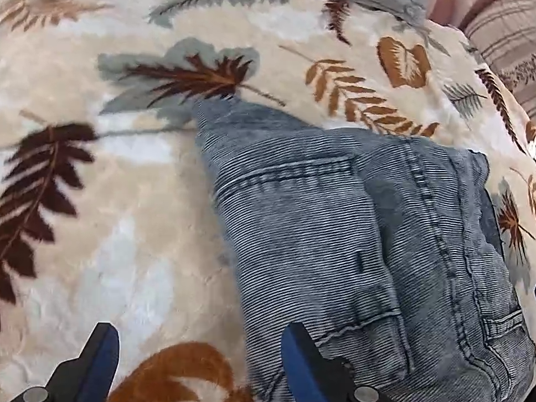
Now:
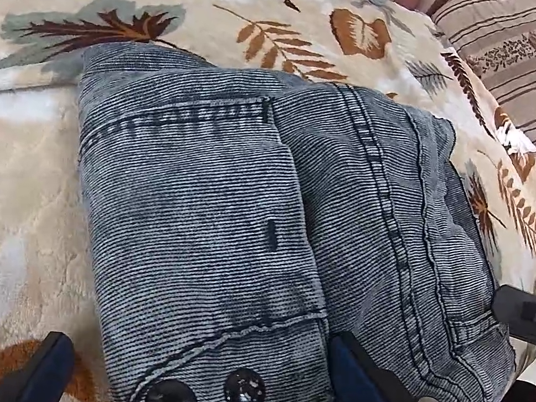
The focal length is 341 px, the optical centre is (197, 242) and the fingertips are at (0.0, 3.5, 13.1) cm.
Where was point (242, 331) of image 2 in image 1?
[341, 331]
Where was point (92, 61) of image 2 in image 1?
[205, 116]
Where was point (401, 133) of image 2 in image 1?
[446, 173]
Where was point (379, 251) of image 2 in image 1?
[434, 264]
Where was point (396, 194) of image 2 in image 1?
[443, 222]
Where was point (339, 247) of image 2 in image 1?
[406, 261]
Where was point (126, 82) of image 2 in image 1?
[246, 142]
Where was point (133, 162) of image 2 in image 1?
[266, 212]
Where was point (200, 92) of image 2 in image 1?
[305, 153]
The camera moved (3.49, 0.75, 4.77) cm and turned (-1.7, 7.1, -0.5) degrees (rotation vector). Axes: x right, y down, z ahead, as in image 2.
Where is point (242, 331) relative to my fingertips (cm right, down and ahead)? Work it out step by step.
In image 1: (341, 331)
Lens distortion: too large to triangulate
Depth by eye: about 9.8 cm
Right of the camera = (x - centre x) * depth / focal length = (242 - 197) * 9.8 / 341 = 1.3 cm
Down from the camera = (y - centre y) * depth / focal length = (331 - 242) * 9.8 / 341 = 2.6 cm
Offset = (right, down, depth) - fingertips = (1.3, 2.6, 9.8) - (0.0, 3.5, 13.1) = (1.3, -0.9, -3.3) cm
Would closing now pinch that exact spot? maybe
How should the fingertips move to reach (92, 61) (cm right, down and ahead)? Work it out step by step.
In image 1: (205, 116)
Lens distortion: too large to triangulate
Depth by eye: about 15.1 cm
Right of the camera: about -5.4 cm
Down from the camera: about -9.3 cm
Offset = (right, down, depth) - fingertips = (-5.4, -9.3, 15.1) - (0.0, 3.5, 13.1) = (-5.4, -12.8, 2.0) cm
Would closing now pinch that exact spot? no
